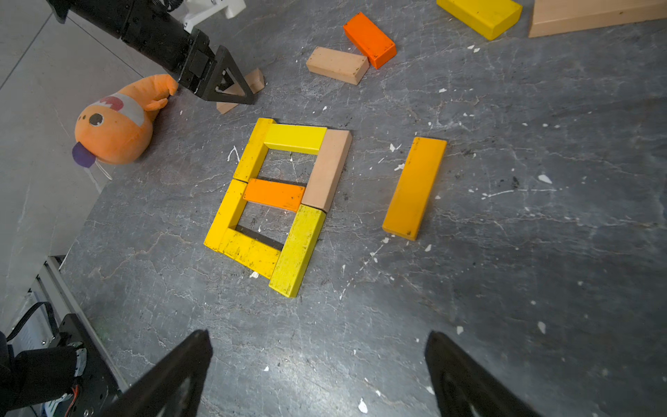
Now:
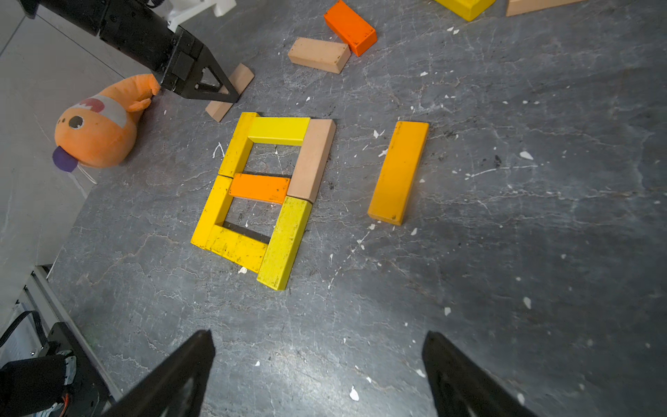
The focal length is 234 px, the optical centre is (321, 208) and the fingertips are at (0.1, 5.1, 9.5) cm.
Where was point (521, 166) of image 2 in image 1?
[540, 190]
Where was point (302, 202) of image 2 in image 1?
[316, 211]
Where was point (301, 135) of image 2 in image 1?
[317, 144]
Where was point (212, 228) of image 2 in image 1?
[225, 231]
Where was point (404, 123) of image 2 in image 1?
[422, 139]
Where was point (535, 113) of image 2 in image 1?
[555, 136]
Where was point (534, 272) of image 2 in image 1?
[549, 297]
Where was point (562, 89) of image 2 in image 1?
[584, 114]
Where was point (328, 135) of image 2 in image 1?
[344, 146]
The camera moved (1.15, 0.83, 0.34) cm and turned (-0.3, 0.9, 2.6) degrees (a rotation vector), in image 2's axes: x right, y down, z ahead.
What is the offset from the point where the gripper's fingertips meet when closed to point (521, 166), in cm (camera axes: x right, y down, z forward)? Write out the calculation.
Match in image 1: (540, 190)
Lens distortion: small, but non-square pixels can throw off triangulation
Depth: about 18.7 cm
Right of the camera: about 16.1 cm
Down from the camera: about -3.1 cm
Offset = (right, down, depth) - fingertips = (16.1, -3.1, 18.7) - (0.1, 5.1, 9.5) = (16.0, -8.2, 9.2) cm
Between the fingers? no
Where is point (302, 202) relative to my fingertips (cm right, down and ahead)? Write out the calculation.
Match in image 1: (316, 211)
Lens distortion: small, but non-square pixels can throw off triangulation
Depth: about 24.8 cm
Right of the camera = (x - centre x) * depth / focal length = (302 - 321) * 24.8 / 234 = -2.0 cm
Down from the camera = (y - centre y) * depth / focal length = (202 - 208) * 24.8 / 234 = -0.6 cm
Offset = (right, down, depth) - fingertips = (-2.0, -0.6, 24.8) - (0.1, 5.1, 9.5) = (-2.1, -5.7, 15.3) cm
Between the fingers? no
